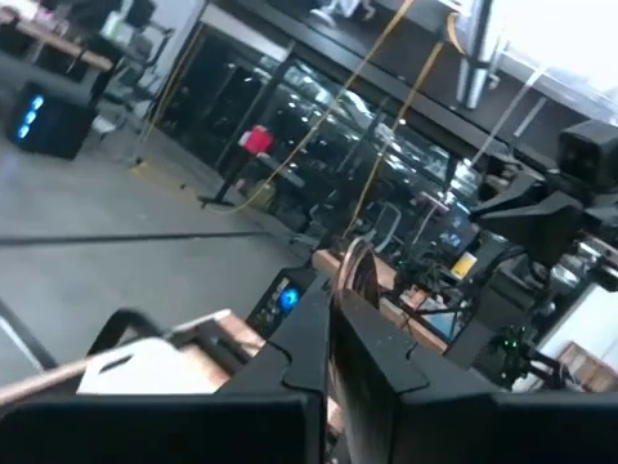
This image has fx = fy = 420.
distance camera to the surface at (173, 313) = 2.40 m
the surface at (110, 27) camera depth = 3.74 m
farther one between the surface at (21, 138) and the surface at (252, 52) = the surface at (252, 52)
sensor-to-surface at (594, 436) distance = 0.04 m
the surface at (173, 313) → the surface at (44, 81) length = 2.18 m
measured depth of the surface at (44, 81) = 3.13 m
the surface at (594, 436) → the surface at (274, 205) length = 4.96 m
true distance the surface at (21, 138) to the surface at (110, 27) = 1.43 m
